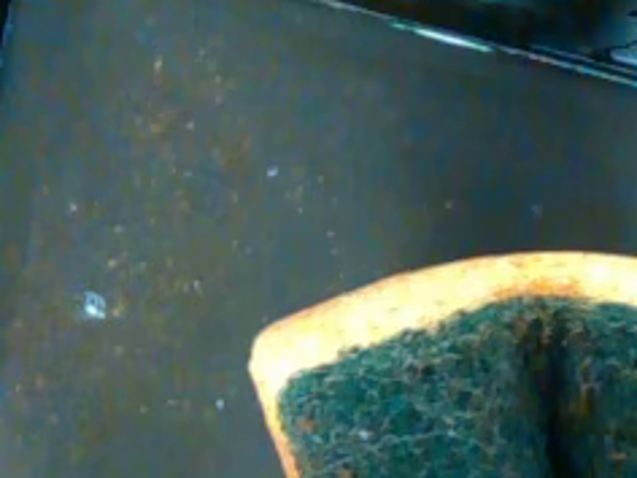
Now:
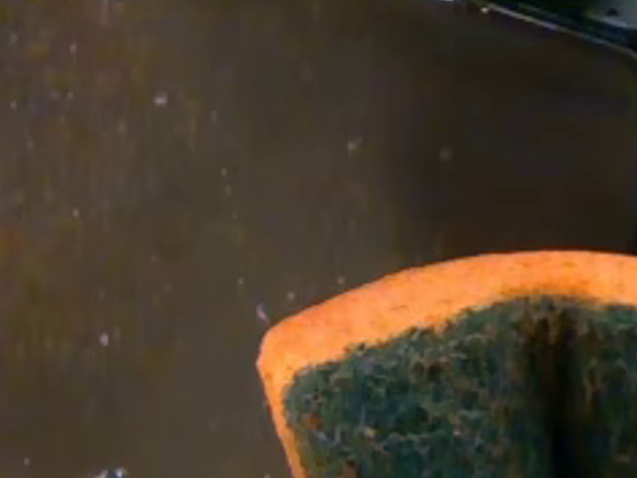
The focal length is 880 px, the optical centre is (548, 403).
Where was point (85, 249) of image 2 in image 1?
[202, 313]
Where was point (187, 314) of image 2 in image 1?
hidden
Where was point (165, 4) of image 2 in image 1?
[274, 80]
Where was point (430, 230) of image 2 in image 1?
hidden
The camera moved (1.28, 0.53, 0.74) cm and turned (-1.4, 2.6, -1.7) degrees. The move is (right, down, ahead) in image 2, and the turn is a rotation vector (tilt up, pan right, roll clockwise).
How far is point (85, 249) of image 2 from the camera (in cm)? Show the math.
In image 1: (202, 313)
Lens distortion: small
Corrected for the turn = (202, 313) rotated by (1.4, -2.6, 1.7) degrees = (157, 278)
Disparity in x = 157 - 85 = 72 px
Pixels from centre = 157 - 548 = -391 px
Depth = (focal length · move right - pixels from centre · move ahead) / disparity = (880 · 1.28 - (-391) · 0.74) / 72 = (1126.4 - (-289.34)) / 72 = 1415.74 / 72 = 19.7 cm
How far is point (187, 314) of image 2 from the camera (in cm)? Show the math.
In image 1: hidden, so can't triangulate
Estimated depth ≈ 19.2 cm
